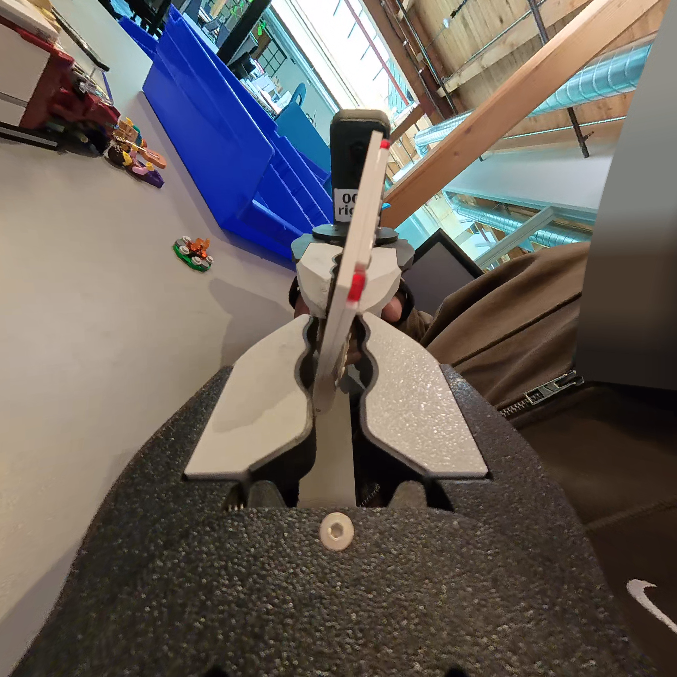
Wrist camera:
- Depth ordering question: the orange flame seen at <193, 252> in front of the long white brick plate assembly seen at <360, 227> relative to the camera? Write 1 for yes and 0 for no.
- 0
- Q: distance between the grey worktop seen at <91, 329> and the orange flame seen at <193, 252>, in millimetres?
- 119 millimetres
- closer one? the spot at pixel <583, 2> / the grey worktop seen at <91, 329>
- the grey worktop seen at <91, 329>
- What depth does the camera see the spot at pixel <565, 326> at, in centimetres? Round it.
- 24 centimetres
